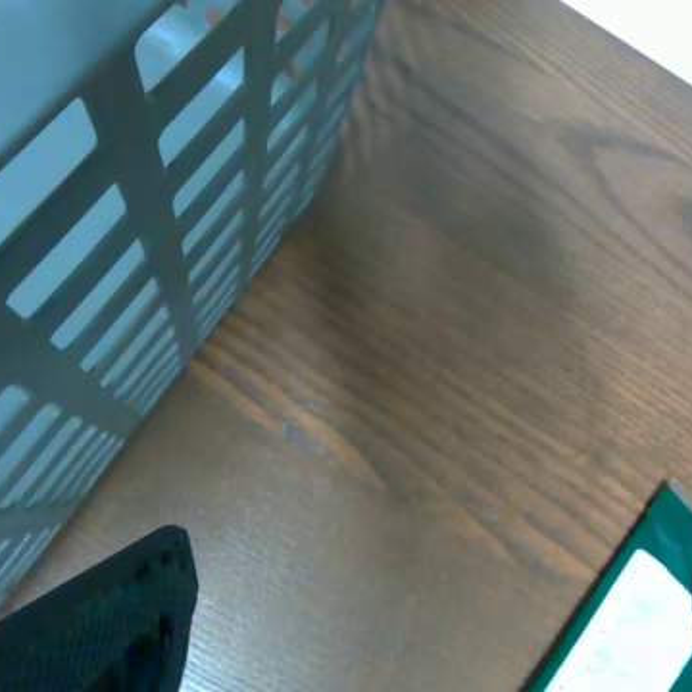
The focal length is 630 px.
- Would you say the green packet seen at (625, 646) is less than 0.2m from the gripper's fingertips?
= no
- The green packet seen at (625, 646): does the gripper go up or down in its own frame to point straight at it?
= down
